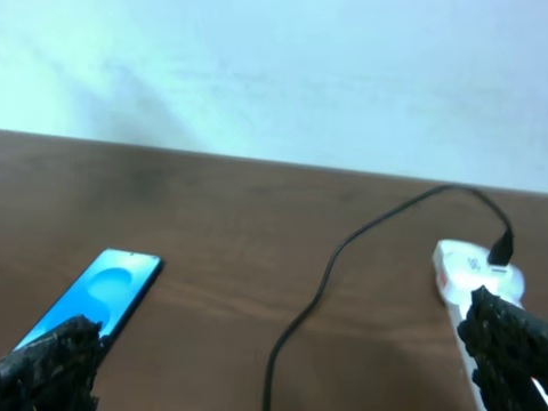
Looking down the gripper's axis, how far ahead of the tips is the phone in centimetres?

22.2 centimeters in the pointing direction.

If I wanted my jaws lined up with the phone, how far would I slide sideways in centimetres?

Maybe 16.3 centimeters to the left.

